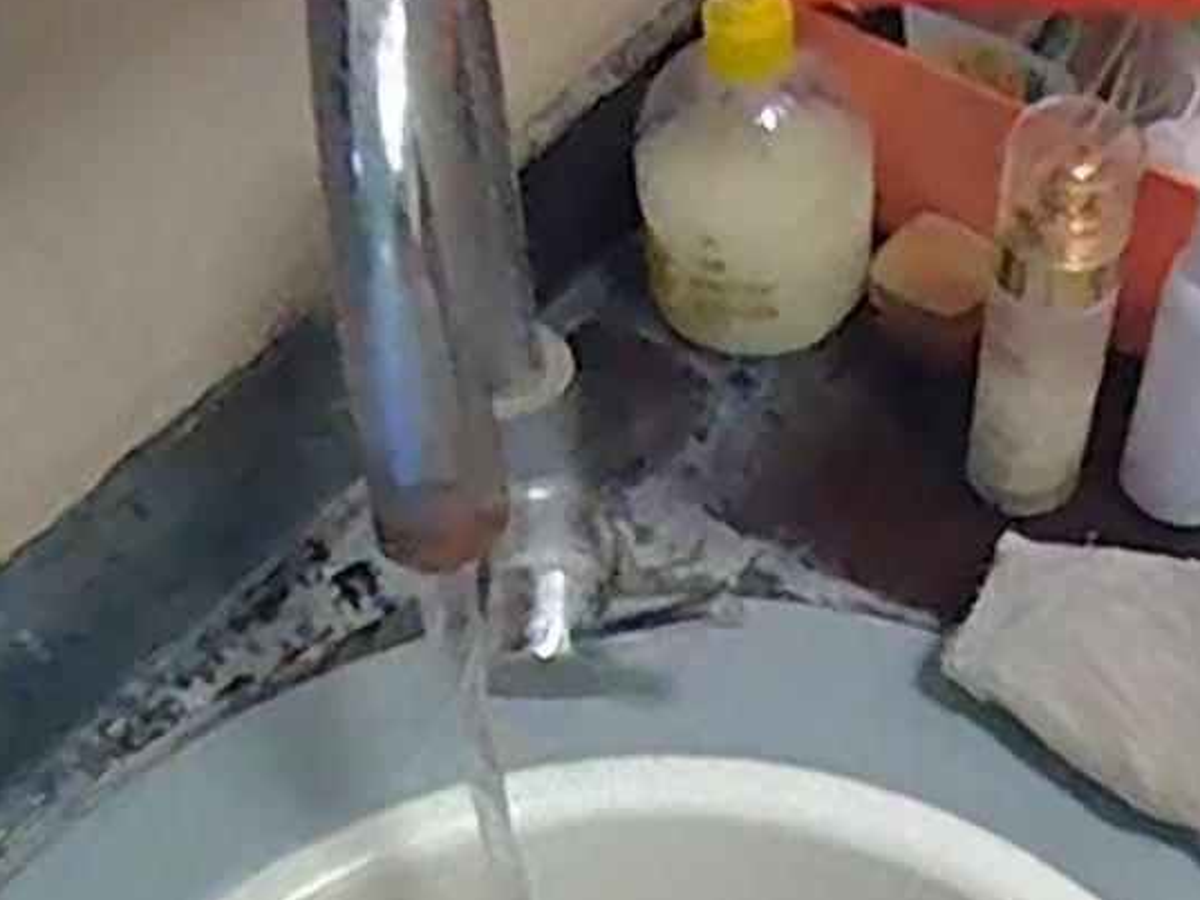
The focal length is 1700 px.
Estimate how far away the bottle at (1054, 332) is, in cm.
54.2
